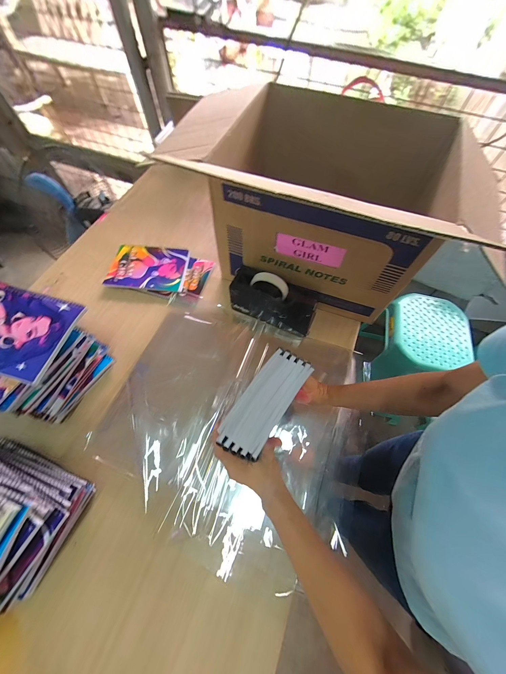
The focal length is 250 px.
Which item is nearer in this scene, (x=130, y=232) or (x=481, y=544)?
(x=481, y=544)

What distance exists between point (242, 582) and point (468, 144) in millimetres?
1178

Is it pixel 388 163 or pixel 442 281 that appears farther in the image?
pixel 442 281

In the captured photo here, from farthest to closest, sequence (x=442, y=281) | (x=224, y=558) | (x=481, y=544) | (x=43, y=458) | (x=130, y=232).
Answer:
(x=442, y=281)
(x=130, y=232)
(x=43, y=458)
(x=224, y=558)
(x=481, y=544)

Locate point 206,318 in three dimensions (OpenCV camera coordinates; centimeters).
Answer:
(-11.7, -4.7, 62.9)

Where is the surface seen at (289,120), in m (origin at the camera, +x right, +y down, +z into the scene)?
(0.094, -0.555, 0.638)

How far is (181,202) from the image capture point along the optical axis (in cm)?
80.3

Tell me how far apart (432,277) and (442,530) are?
1.187 m

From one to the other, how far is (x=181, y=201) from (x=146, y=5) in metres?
0.548

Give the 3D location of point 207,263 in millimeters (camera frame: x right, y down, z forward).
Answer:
(-128, -206, 701)

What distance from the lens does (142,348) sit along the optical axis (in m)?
0.586

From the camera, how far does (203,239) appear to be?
2.982 ft

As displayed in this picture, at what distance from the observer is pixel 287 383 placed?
0.347m

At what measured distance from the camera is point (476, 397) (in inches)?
9.78

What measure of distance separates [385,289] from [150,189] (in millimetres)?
741

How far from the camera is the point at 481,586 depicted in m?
0.171

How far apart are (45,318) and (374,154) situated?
0.872m

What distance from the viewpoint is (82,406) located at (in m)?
0.529

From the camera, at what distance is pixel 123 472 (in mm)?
475

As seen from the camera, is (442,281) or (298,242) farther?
(442,281)

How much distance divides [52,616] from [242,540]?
0.308 metres

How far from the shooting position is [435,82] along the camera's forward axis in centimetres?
72.2

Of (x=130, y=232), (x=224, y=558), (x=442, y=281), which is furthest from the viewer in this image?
(x=442, y=281)
